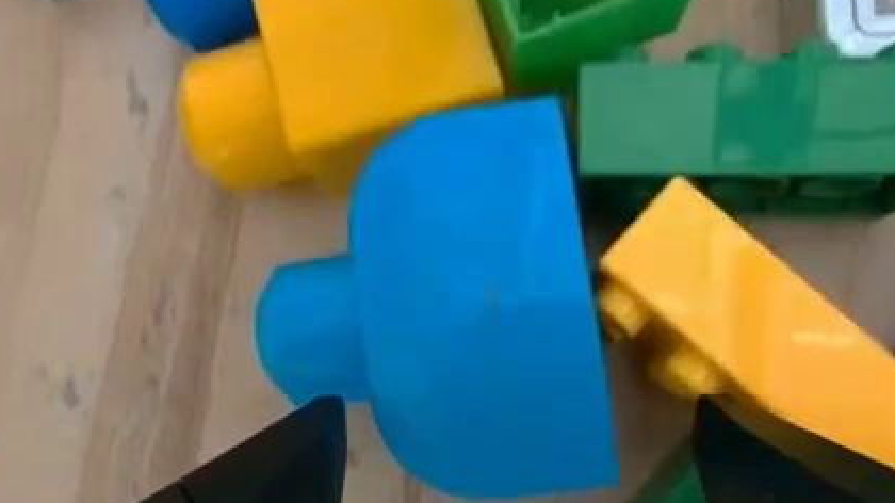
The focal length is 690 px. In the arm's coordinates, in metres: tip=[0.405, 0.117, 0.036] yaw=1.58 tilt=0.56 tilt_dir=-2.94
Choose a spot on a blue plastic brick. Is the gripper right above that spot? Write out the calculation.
Blue plastic brick: at (433, 325)
Going straight down, the gripper lands at: (519, 421)
Error right in the picture ≈ -0.014 m
Error up in the picture ≈ 0.015 m
Picture right, in the arm's axes = (cos(yaw), sin(yaw)) = (cos(1.58), sin(1.58)) = (-0.009, 1.000)
Picture up, in the arm's axes = (-sin(yaw), cos(yaw)) = (-1.000, -0.009)
Move = error right × picture right + error up × picture up = -0.014 × (-0.009, 1.000) + 0.015 × (-1.000, -0.009) = (-0.015, -0.014) m
New position = tip + move = (0.405, 0.117) + (-0.015, -0.014) = (0.390, 0.103) m
Distance to move = √((-0.015)² + (-0.014)²) = 0.021 m
Lined up (within 0.02 m)? 0.021 ≥ 0.02, so no
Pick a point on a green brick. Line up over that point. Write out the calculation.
Green brick: at (817, 133)
Going straight down, the gripper lands at: (519, 421)
Error right in the picture ≈ 0.048 m
Error up in the picture ≈ 0.046 m
Picture right, in the arm's axes = (cos(yaw), sin(yaw)) = (cos(1.58), sin(1.58)) = (-0.009, 1.000)
Picture up, in the arm's axes = (-sin(yaw), cos(yaw)) = (-1.000, -0.009)
Move = error right × picture right + error up × picture up = 0.048 × (-0.009, 1.000) + 0.046 × (-1.000, -0.009) = (-0.046, 0.048) m
New position = tip + move = (0.405, 0.117) + (-0.046, 0.048) = (0.359, 0.165) m
Distance to move = √((-0.046)² + 0.048²) = 0.066 m
Already lined up (within 0.02 m)? 0.066 ≥ 0.02, so no
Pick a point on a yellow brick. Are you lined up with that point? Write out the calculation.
Yellow brick: at (744, 335)
Going straight down, the gripper lands at: (519, 421)
Error right in the picture ≈ 0.034 m
Error up in the picture ≈ 0.013 m
Picture right, in the arm's axes = (cos(yaw), sin(yaw)) = (cos(1.58), sin(1.58)) = (-0.009, 1.000)
Picture up, in the arm's axes = (-sin(yaw), cos(yaw)) = (-1.000, -0.009)
Move = error right × picture right + error up × picture up = 0.034 × (-0.009, 1.000) + 0.013 × (-1.000, -0.009) = (-0.013, 0.034) m
New position = tip + move = (0.405, 0.117) + (-0.013, 0.034) = (0.392, 0.151) m
Distance to move = √((-0.013)² + 0.034²) = 0.036 m
Lined up (within 0.02 m)? 0.036 ≥ 0.02, so no
